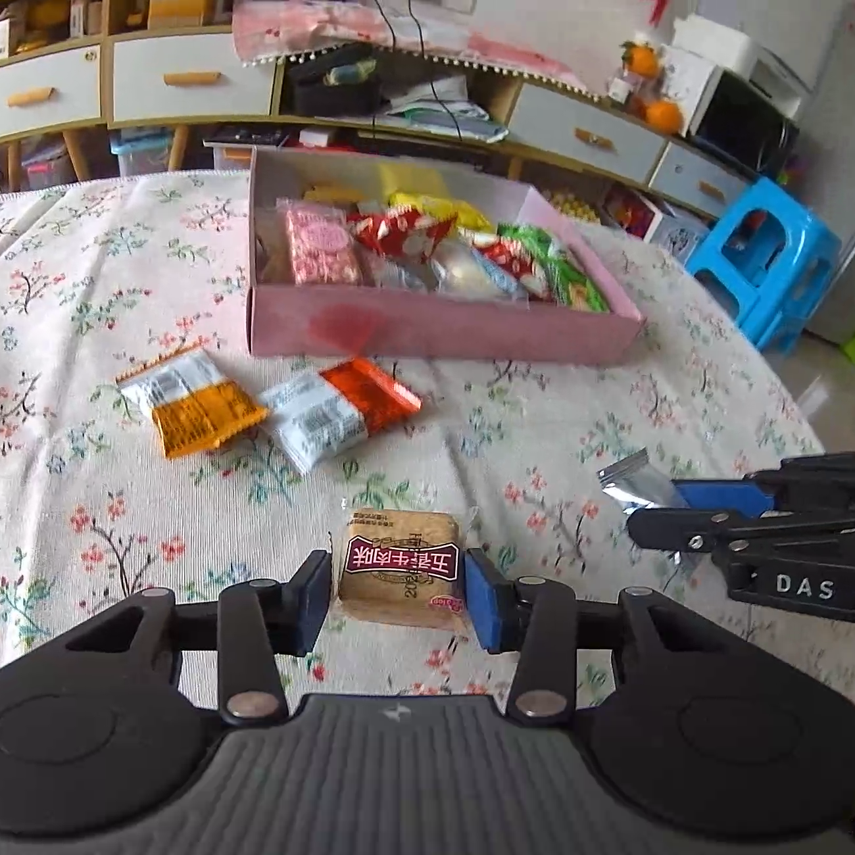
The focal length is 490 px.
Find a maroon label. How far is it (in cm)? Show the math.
Pixel: (438, 562)
Edges: (346, 554), (457, 562)
Size in pixels = √((457 − 346)² + (562 − 554)²) = 111 px
True size ≈ 3.3 cm
Distance from the camera = focal length × true size ÷ size in pixels = 490 × 3.3 ÷ 111 = 14.6 cm
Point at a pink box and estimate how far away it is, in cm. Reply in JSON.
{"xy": [288, 319], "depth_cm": 22.8}
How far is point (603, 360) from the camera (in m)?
0.310
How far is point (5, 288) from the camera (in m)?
0.238
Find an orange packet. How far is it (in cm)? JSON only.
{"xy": [325, 411], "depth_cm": 21.7}
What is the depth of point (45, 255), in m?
0.264
